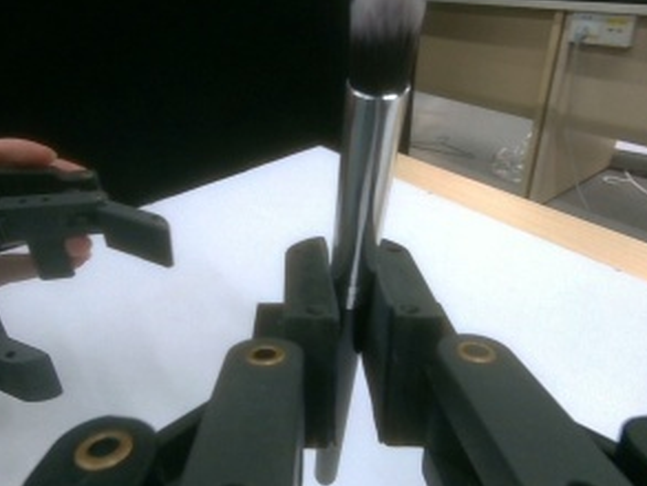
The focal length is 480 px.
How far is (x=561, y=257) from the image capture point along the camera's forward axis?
41.3 cm

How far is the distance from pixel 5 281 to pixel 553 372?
0.323m

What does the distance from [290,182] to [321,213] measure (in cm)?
8.9

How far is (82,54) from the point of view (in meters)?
0.993

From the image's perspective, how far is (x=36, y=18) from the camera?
0.919 m

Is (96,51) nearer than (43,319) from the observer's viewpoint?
No

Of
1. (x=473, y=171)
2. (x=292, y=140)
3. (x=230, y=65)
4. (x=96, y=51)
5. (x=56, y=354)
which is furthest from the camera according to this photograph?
(x=473, y=171)

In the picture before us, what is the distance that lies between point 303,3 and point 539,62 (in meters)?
0.782

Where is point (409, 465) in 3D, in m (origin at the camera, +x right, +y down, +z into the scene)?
(0.045, 0.117, 0.255)

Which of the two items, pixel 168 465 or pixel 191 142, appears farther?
pixel 191 142

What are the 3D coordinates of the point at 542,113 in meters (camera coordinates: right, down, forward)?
(0.703, -0.418, 1.582)

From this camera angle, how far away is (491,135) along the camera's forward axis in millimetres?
2364

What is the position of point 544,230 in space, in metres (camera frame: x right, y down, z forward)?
(0.217, -0.012, 0.484)

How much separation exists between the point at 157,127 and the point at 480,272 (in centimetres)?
97.0

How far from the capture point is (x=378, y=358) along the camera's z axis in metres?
0.083

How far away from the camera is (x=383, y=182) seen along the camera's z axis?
0.076 metres

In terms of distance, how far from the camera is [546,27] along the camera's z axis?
1467 mm

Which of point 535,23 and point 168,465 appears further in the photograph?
point 535,23

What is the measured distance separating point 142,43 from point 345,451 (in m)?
1.065

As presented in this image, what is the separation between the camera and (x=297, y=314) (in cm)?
7.6

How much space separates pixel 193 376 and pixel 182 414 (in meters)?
0.031

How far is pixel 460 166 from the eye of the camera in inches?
83.05

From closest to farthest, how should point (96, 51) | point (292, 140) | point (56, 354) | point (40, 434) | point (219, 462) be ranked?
1. point (219, 462)
2. point (40, 434)
3. point (56, 354)
4. point (96, 51)
5. point (292, 140)
